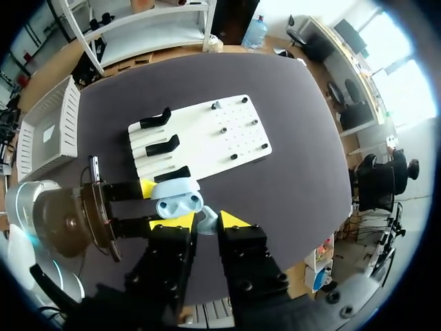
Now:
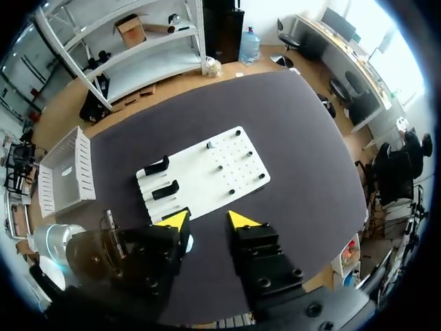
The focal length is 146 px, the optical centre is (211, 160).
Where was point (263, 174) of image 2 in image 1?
[266, 144]
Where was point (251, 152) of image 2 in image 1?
[256, 121]
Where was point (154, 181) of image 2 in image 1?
[149, 136]
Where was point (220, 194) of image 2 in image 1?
[221, 158]
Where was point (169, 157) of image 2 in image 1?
[171, 111]
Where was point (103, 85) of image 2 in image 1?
[99, 49]
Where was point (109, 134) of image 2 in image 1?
[103, 86]
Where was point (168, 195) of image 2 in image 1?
[164, 152]
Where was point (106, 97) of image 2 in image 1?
[100, 61]
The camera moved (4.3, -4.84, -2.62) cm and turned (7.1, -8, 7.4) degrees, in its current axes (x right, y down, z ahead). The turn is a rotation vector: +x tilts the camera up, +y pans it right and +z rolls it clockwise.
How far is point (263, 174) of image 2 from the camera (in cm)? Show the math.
In image 1: (266, 144)
Lens distortion: small
Without the rotation = (266, 144) rotated by (-7.1, 8, -7.4) degrees = (289, 153)
Shift in x = 289 - 263 = 26 px
Pixels from centre = 289 - 211 = 78 px
Depth = (focal length · move right - pixels from centre · move ahead) / shift = (146 · 4.3 - 78 · (-2.62)) / 26 = (627.8 - (-204.36)) / 26 = 832.16 / 26 = 32.0 cm
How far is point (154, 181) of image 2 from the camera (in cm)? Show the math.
In image 1: (149, 136)
Lens distortion: too large to triangulate
Estimated depth ≈ 32.9 cm
